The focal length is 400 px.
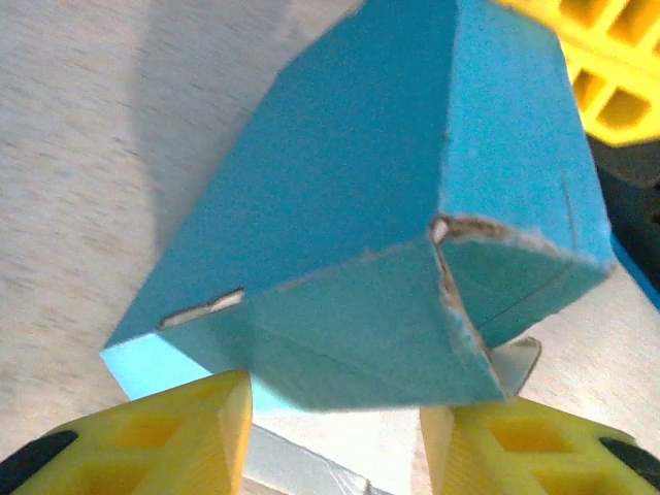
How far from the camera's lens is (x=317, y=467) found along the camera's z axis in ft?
0.661

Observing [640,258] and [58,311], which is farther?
[640,258]

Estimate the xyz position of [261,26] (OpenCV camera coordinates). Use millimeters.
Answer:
(-61, -198, 357)

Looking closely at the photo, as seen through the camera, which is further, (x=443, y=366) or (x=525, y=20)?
(x=525, y=20)

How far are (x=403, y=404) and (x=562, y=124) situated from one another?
6.0 cm

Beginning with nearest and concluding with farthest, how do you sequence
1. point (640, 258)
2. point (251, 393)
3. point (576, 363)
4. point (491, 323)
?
point (491, 323) < point (251, 393) < point (576, 363) < point (640, 258)

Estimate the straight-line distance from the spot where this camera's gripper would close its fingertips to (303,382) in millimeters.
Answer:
10

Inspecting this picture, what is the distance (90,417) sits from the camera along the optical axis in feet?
0.225

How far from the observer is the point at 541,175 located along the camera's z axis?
2.46 inches

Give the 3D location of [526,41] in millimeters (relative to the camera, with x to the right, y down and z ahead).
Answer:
(44, -46, 89)

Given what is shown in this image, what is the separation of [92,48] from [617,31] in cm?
28.0

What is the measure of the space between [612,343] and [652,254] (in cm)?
22.5

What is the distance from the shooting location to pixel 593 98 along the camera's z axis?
0.348ft

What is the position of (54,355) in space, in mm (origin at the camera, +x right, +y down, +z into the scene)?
(-117, 46, 168)

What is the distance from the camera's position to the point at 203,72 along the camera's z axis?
29.2 centimetres

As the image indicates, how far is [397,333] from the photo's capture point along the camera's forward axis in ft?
0.210

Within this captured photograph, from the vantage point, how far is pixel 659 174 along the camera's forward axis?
0.106m

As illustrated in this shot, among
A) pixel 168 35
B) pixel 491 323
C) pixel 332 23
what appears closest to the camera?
pixel 491 323

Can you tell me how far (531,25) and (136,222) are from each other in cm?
19.6

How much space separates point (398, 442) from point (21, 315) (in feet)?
0.659

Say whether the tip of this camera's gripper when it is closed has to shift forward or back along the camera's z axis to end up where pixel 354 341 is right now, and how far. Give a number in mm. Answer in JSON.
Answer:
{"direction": "back", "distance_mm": 23}

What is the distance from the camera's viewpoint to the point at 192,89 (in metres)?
0.279

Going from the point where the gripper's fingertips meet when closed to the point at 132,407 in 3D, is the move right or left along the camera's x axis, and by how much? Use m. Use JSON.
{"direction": "left", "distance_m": 0.037}

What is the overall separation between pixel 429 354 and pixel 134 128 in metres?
0.238

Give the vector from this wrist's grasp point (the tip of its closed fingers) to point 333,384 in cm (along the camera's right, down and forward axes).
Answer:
(-0.1, -0.6, -1.0)

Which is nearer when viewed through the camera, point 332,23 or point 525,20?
point 525,20

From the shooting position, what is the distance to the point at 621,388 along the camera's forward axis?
0.378 metres
